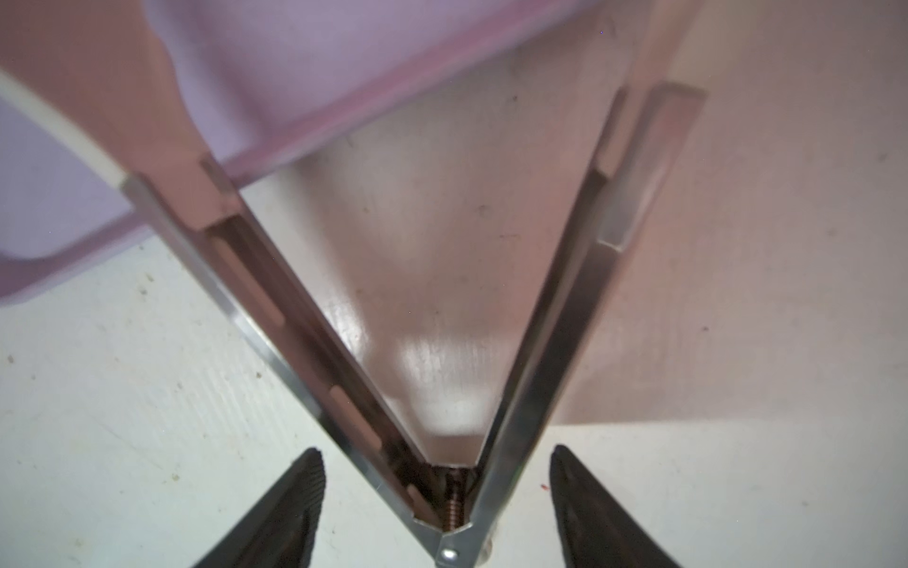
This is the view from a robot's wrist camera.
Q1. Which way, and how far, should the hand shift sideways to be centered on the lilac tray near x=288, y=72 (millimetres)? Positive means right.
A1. -38

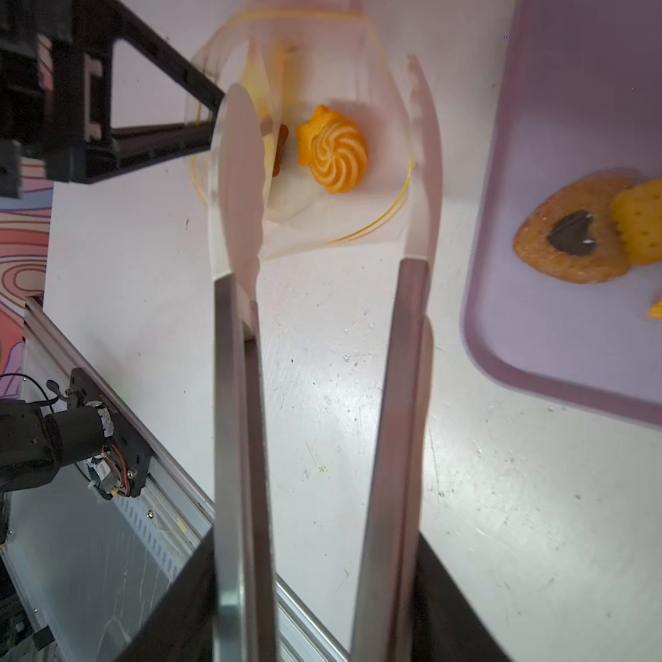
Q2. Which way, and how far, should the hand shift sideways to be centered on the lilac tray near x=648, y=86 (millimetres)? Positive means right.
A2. +157

